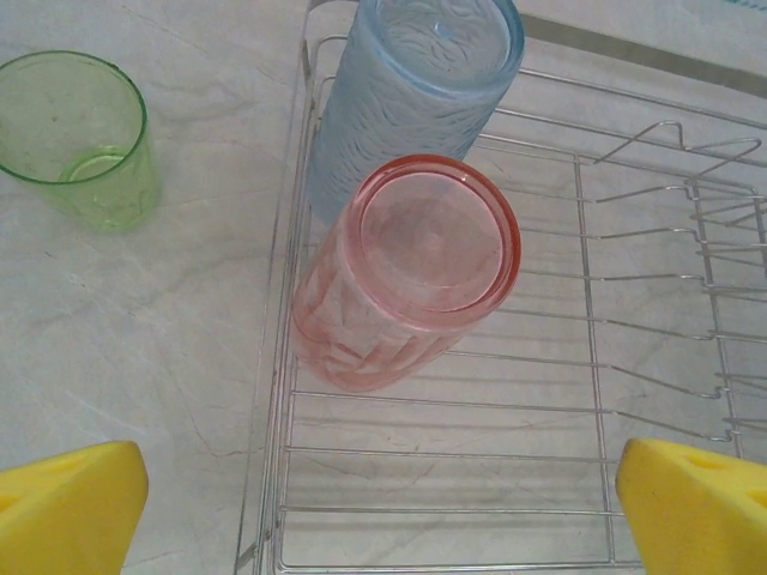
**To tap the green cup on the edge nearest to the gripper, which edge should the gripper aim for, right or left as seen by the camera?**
right

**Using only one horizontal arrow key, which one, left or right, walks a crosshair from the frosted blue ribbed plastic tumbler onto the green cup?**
left

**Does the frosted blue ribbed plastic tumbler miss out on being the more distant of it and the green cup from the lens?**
yes

